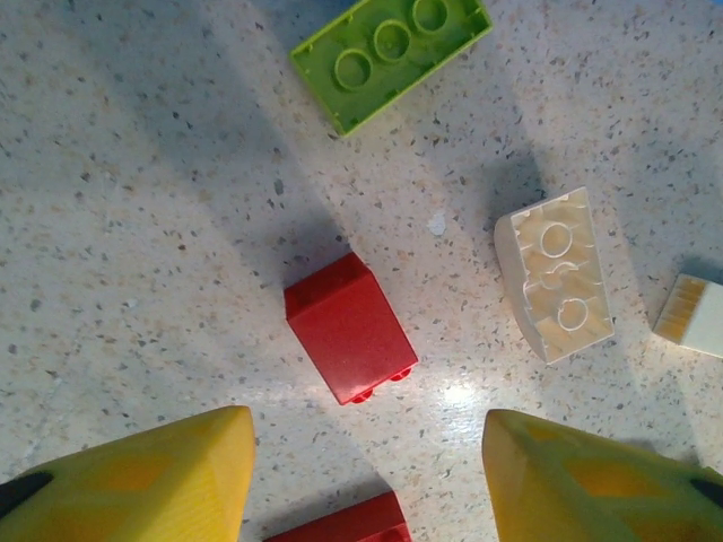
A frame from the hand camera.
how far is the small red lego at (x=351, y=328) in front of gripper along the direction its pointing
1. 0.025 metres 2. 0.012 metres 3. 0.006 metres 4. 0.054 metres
4
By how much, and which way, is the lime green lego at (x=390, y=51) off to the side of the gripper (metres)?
0.007 metres right.
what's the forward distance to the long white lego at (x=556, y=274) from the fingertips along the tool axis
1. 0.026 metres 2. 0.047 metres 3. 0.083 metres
3
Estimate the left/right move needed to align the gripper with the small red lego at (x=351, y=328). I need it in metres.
0.005 metres left.
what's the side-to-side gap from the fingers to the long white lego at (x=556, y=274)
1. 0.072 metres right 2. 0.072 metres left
1
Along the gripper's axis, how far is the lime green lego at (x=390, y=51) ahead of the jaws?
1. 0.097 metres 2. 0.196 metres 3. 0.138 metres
1
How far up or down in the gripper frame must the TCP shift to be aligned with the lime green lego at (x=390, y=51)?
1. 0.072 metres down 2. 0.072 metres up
2
